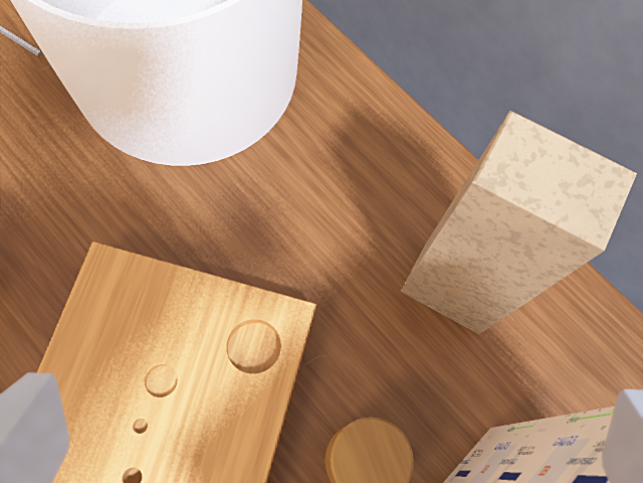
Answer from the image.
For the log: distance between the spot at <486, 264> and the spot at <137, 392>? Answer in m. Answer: 0.155
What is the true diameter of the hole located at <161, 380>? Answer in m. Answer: 0.014
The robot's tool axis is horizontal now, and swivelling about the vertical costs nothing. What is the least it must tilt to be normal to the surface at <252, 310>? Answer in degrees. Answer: 90
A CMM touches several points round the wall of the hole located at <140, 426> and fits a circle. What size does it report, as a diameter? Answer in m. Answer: 0.006
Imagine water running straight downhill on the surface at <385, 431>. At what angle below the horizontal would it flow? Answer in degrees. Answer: 0
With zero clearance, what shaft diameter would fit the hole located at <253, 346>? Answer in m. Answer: 0.024
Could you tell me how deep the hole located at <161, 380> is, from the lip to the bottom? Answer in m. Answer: 0.004
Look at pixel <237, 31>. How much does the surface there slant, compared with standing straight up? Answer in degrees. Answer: 0
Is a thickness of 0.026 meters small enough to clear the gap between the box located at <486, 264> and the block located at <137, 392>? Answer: yes
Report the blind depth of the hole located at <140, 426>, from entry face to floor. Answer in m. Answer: 0.004
